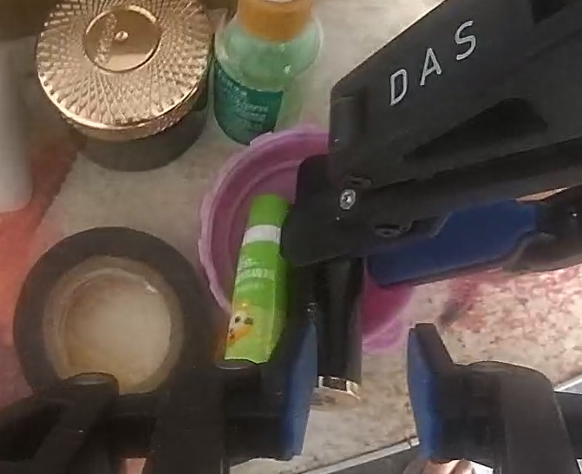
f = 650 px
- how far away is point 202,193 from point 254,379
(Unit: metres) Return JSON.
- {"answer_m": 0.124}
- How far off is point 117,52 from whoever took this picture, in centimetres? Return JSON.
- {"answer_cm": 18.3}
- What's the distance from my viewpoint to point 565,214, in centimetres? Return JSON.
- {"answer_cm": 14.4}
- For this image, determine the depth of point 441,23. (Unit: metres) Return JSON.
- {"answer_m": 0.086}
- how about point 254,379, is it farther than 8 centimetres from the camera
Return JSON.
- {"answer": true}
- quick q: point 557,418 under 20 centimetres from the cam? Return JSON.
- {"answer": true}
